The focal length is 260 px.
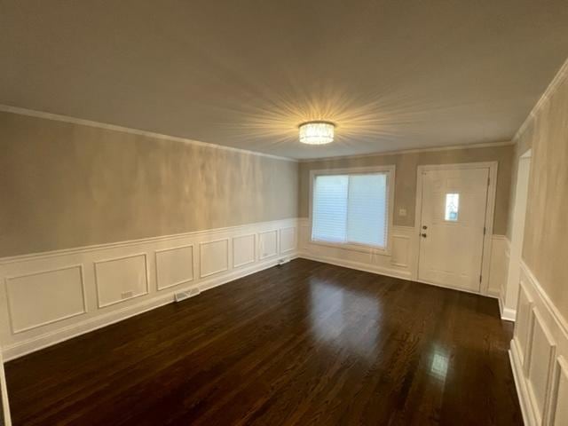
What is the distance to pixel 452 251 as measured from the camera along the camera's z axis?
4219mm

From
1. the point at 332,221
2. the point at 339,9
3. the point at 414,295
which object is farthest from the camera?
the point at 332,221

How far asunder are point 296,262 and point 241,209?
1.88 metres

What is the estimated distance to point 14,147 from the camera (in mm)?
2383

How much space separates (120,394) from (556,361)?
2.91 meters

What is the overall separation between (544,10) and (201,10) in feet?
4.82

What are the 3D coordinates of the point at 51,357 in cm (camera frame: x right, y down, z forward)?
(-221, 137, 246)

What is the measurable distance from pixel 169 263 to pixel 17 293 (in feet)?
4.97

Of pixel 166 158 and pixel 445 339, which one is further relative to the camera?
pixel 166 158

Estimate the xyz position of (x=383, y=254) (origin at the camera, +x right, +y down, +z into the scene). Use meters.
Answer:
(1.91, 0.79, 4.93)

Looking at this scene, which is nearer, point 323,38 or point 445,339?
point 323,38

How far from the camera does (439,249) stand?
4.33m

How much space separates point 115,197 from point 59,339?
5.22 feet

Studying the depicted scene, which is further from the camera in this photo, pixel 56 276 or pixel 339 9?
pixel 56 276

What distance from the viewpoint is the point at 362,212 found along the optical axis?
5176mm

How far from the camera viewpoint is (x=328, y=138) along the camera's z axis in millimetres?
2793

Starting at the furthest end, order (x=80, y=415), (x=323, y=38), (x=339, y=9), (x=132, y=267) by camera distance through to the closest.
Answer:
(x=132, y=267) → (x=80, y=415) → (x=323, y=38) → (x=339, y=9)

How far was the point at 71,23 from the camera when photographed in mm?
1219

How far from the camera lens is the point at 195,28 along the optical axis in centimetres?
126

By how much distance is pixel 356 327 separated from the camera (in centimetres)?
305

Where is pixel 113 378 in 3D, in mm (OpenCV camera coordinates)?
(-1450, 1405, 2195)

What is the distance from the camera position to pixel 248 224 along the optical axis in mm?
4895

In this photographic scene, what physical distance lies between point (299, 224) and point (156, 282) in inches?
135
